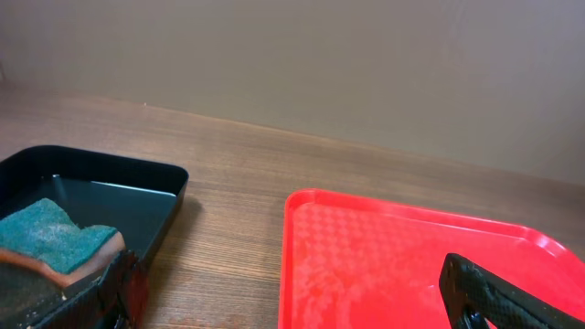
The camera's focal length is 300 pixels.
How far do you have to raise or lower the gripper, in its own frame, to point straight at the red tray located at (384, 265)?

0.181 metres down

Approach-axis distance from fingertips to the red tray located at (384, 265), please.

0.185 metres

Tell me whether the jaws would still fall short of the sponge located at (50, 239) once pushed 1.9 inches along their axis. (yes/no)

yes

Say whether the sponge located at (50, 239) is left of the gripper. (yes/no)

yes

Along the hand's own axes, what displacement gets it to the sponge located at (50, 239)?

0.201 metres left; 0.091 metres down; 0.121 metres forward

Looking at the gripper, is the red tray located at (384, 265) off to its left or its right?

right

